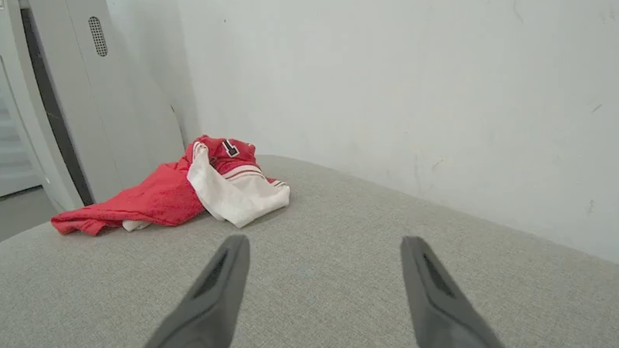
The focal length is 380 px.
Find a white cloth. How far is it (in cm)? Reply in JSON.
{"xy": [238, 194], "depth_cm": 42.9}
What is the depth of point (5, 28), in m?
0.807
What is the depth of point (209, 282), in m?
0.094
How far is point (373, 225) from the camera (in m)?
0.423
